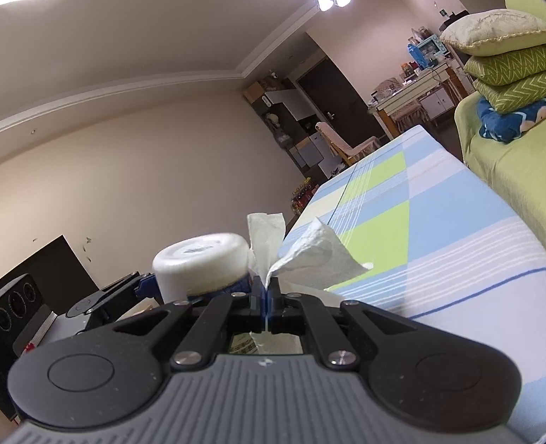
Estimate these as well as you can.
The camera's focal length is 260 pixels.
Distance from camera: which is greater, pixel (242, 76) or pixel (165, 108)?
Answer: I think pixel (242, 76).
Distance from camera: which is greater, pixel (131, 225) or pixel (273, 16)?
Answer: I think pixel (273, 16).
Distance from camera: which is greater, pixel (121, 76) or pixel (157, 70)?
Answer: I think pixel (157, 70).
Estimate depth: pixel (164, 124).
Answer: Close to 3.07 m.
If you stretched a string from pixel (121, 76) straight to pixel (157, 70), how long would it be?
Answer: Roughly 0.60 m.
